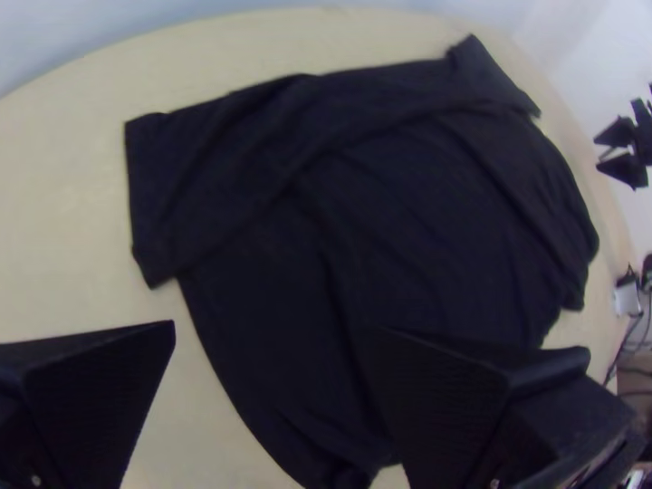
By my estimate, the spot at (309, 255) is 25.7 cm from the camera.
The estimated depth of the spot at (184, 435) from the camera is 18.6 cm.
From where the picture was taken, the spot at (171, 189) is about 23.8 cm away.
Of the spot at (363, 144) and the spot at (177, 470), the one nearer the lens is the spot at (177, 470).
The distance of the spot at (309, 255) from the spot at (177, 470) is about 20.8 cm.
